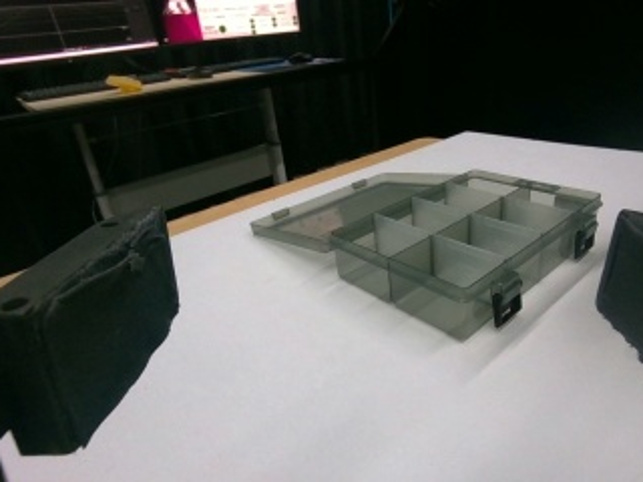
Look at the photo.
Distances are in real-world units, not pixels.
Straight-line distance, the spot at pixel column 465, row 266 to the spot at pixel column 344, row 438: 148 mm.
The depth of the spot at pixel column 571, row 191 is 361 mm.
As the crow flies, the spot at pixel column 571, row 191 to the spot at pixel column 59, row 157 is 1816 mm.
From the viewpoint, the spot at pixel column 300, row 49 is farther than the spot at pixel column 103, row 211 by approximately 309 mm.
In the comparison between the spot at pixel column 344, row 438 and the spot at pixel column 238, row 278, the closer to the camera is the spot at pixel column 344, row 438.
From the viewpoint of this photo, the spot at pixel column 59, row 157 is 1704 mm away.
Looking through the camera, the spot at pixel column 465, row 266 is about 302 mm away.
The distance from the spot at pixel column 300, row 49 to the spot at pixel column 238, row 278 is 1803 mm.
